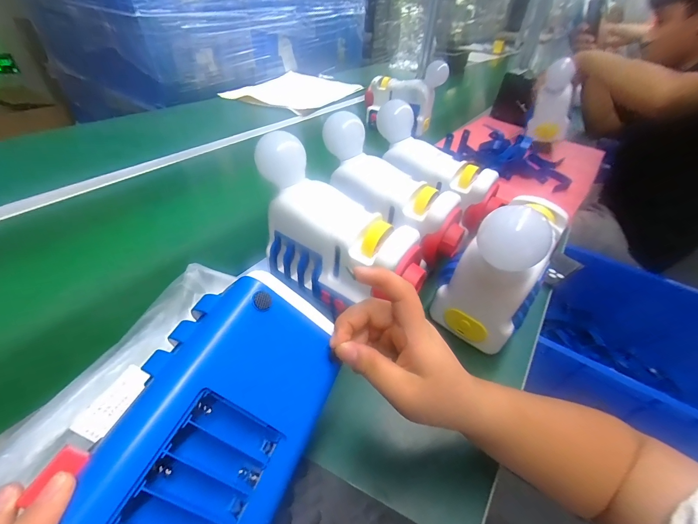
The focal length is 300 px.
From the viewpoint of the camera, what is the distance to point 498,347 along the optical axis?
0.36 m

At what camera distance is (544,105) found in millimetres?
810

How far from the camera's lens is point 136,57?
101.2 cm

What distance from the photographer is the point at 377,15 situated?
81.60 inches

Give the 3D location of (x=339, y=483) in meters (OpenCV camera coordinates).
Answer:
(-0.008, 0.197, 0.270)

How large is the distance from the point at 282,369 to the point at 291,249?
21.4 centimetres

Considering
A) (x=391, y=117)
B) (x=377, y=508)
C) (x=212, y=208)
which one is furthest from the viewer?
(x=212, y=208)

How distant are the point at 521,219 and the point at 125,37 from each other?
132.7 centimetres

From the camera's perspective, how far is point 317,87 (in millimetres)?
1267

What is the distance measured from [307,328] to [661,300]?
3.538 feet

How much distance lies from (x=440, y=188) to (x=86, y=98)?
1.87 metres

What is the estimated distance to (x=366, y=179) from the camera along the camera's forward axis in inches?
16.94

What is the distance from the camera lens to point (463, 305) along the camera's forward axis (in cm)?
35.6

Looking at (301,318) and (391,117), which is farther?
(391,117)

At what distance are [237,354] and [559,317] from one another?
3.269 feet

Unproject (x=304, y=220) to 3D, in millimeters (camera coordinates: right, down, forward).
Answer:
(-50, -46, 344)

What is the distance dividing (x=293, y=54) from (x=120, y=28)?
694mm

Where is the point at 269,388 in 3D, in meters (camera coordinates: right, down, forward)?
(-0.049, 0.079, 0.190)

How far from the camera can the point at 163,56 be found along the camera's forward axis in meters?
1.00

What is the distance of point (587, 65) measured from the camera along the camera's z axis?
3.177ft

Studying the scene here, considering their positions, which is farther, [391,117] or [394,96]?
[394,96]

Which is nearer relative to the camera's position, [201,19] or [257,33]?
[201,19]

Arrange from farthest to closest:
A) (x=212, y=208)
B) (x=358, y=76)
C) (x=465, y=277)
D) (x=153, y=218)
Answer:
(x=358, y=76) → (x=212, y=208) → (x=153, y=218) → (x=465, y=277)
